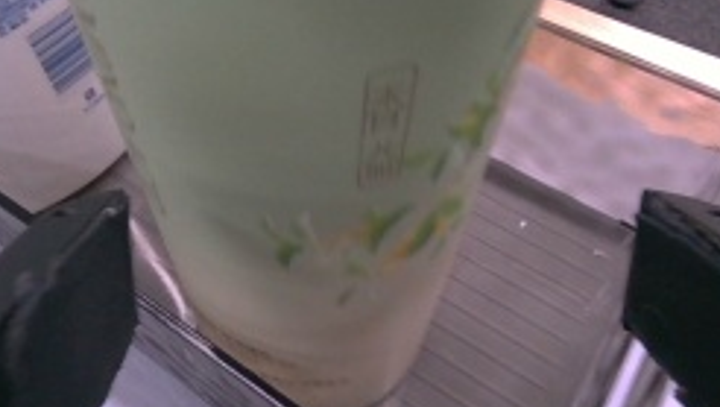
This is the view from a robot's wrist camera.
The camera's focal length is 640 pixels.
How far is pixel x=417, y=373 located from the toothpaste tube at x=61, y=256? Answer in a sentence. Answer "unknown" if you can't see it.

unknown

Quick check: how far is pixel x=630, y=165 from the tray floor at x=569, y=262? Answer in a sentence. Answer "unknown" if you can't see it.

It's about 4.3cm.

